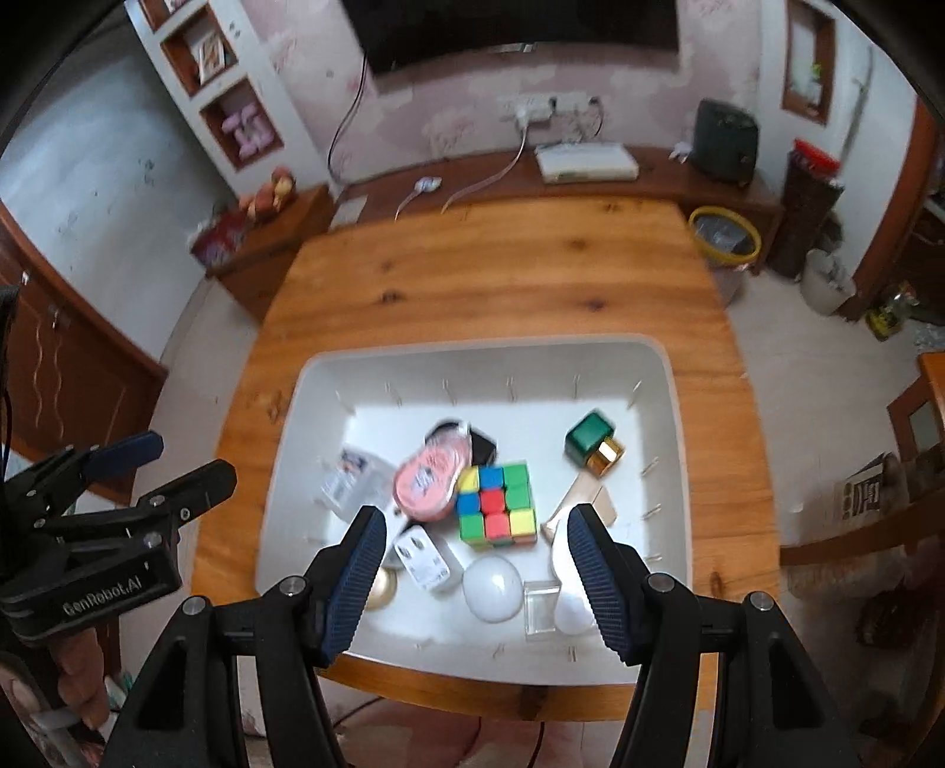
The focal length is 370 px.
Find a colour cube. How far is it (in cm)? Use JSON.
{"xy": [494, 502], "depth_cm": 25.3}
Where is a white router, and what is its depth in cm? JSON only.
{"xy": [595, 161], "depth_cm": 93.8}
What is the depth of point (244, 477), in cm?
37.3
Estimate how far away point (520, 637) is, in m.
0.25
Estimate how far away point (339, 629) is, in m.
0.07
